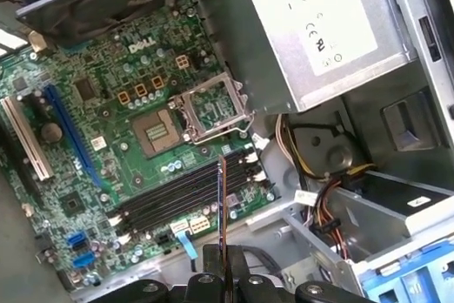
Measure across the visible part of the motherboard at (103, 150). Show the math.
Physical size ≈ 25.1 cm
Edge pixels: (15, 192), (240, 88)
Size in pixels = sqrt((240 - 15)^2 + (192 - 88)^2) = 248 px
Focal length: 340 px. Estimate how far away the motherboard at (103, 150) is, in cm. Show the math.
Distance = focal length * physical size / size in pixels = 340 * 25.1 / 248 = 34.4 cm
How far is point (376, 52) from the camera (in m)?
0.211
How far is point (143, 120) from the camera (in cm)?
34.6
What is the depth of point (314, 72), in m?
0.210
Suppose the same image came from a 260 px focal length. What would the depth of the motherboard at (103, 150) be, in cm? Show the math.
Distance = focal length * physical size / size in pixels = 260 * 25.1 / 248 = 26.3 cm
